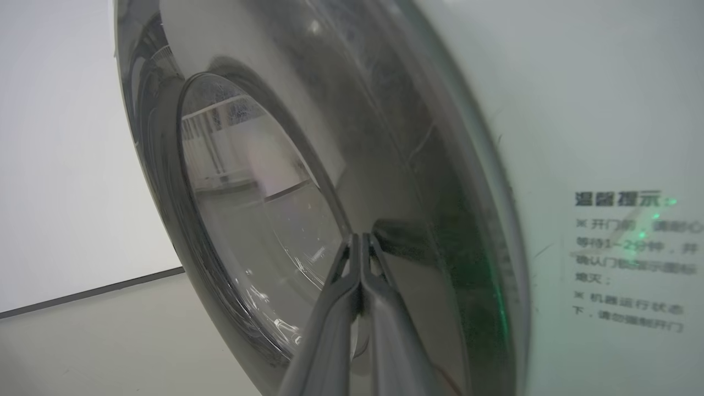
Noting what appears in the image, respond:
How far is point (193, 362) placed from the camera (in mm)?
728

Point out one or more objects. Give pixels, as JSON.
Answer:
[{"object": "glass window", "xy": [258, 209]}]
